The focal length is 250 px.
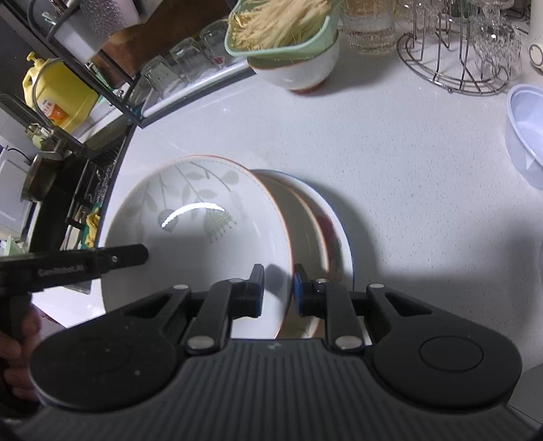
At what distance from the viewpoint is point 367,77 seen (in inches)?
10.66

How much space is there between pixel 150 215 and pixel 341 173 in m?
0.177

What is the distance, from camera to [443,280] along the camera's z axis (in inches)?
6.19

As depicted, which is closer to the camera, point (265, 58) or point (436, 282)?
point (436, 282)

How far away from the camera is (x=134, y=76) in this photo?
0.418 metres

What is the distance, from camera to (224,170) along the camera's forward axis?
17.5 cm

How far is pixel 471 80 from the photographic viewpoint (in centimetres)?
20.6

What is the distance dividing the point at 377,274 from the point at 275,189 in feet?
0.341

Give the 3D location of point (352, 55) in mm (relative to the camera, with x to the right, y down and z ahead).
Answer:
(110, -218, 299)

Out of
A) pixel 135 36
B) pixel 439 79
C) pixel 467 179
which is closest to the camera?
pixel 467 179

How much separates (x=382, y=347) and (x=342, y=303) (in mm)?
26

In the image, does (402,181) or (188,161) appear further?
(402,181)

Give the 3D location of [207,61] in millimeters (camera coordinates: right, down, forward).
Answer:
(-120, -263, 384)

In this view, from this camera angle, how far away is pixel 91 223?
18.18 inches

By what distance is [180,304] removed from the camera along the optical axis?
0.247 feet

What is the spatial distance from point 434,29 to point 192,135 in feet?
1.292

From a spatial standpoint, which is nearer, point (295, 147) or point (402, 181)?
point (402, 181)

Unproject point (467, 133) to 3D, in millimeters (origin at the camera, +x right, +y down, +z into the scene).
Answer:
(196, -76, 192)

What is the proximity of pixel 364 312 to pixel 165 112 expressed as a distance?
46.0 centimetres

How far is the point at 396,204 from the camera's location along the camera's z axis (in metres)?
0.199

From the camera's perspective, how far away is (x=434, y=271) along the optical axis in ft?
0.536

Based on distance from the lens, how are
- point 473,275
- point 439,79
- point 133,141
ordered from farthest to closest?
point 133,141, point 439,79, point 473,275

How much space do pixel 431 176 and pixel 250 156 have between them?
0.638 ft
